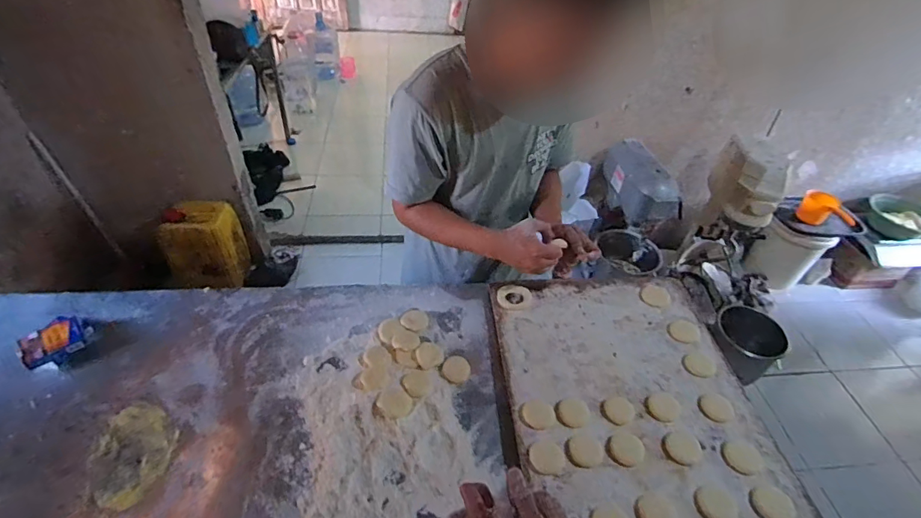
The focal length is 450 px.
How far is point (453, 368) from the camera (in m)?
0.82
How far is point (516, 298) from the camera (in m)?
0.93
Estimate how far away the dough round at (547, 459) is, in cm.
69.7
